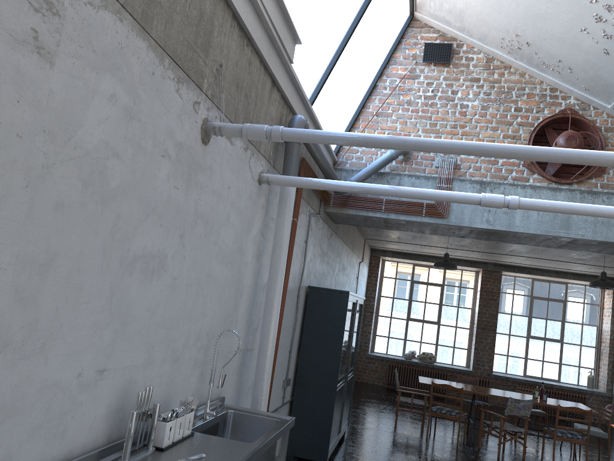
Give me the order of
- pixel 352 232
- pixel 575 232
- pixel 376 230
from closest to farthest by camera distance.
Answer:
pixel 575 232 → pixel 352 232 → pixel 376 230

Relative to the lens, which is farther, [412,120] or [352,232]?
[352,232]

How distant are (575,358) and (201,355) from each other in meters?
14.3

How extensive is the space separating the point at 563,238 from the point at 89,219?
6.58 metres

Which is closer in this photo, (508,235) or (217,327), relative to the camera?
(217,327)

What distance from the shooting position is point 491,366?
14825mm

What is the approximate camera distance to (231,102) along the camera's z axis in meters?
3.88

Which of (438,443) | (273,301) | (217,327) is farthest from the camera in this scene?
(438,443)

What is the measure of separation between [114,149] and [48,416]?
3.99 ft

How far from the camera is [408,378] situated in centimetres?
1499

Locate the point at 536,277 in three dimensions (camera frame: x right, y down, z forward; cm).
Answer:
(658, 133, 1523)

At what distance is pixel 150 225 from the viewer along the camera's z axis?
293cm

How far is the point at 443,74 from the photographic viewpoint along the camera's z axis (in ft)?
26.0

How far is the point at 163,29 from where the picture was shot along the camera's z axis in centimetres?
284

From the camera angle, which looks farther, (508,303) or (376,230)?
(508,303)

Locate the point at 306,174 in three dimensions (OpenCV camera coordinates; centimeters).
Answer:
(-1, -67, 631)

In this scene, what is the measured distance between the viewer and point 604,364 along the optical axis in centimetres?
1455

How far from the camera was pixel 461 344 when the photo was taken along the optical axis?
15.8m

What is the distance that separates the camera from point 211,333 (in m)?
4.02

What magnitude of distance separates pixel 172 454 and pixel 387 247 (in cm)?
1239

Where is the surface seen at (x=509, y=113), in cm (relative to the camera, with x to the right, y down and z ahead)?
(290, -167, 763)

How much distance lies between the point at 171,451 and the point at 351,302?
495 cm

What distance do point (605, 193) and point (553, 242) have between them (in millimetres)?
993
